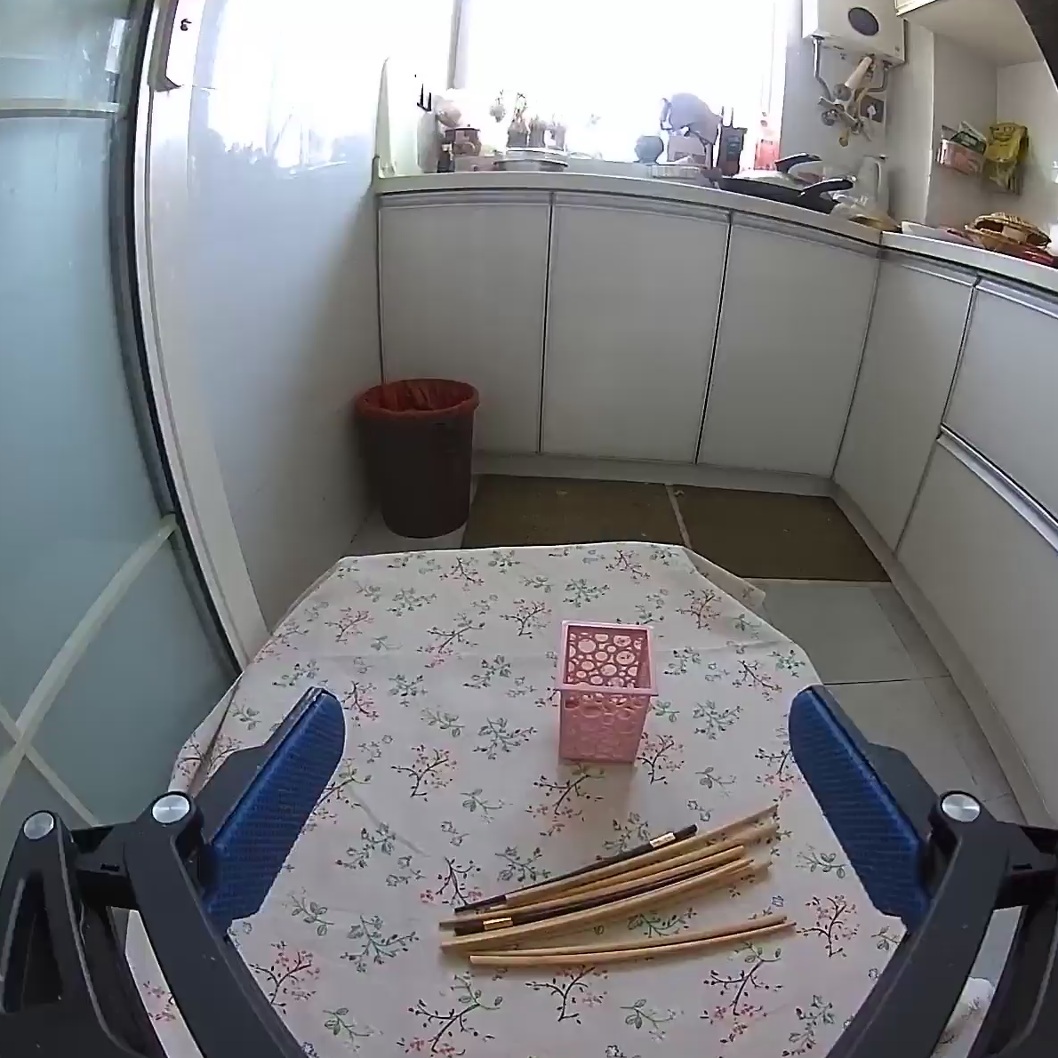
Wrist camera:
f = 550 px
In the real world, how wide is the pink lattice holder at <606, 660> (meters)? 0.071 meters.
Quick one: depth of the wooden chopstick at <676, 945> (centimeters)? 31.1 centimeters.
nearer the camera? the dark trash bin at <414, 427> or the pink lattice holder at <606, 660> The pink lattice holder.
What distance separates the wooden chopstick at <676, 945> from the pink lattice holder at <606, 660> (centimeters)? 24.4 centimeters.
